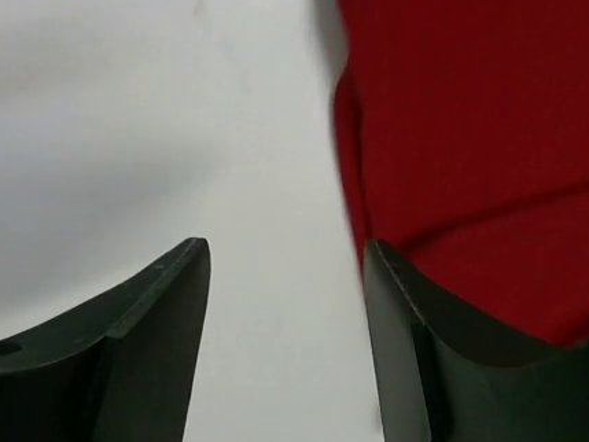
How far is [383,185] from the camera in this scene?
261mm

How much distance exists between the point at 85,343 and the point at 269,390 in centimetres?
24.1

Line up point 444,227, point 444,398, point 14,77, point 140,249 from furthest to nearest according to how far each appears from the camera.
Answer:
point 444,227 > point 140,249 > point 14,77 > point 444,398

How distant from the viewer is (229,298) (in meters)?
0.266

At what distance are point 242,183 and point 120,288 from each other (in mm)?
135

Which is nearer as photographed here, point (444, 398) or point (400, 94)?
point (444, 398)

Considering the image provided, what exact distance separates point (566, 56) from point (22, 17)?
23.9 centimetres

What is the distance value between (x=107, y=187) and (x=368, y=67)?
4.74 inches

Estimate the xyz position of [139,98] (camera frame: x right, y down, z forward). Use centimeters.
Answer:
(-6.0, -4.8, 20.5)

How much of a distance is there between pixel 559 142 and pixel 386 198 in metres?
0.101

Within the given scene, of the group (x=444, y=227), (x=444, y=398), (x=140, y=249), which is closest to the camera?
(x=444, y=398)

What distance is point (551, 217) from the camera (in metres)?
0.303

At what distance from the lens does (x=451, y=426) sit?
0.203ft

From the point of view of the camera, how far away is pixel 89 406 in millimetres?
71

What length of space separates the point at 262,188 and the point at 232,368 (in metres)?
0.105

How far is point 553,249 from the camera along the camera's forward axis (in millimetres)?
316

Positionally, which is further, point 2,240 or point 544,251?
point 544,251

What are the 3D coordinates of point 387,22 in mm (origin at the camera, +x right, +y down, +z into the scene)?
(39, -84, 221)

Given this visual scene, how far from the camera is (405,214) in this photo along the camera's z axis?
27.3cm

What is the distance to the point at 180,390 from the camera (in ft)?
0.391

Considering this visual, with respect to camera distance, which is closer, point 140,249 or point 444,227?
point 140,249

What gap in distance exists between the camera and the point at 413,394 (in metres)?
0.080

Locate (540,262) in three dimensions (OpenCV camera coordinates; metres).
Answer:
(0.147, 0.025, 0.318)
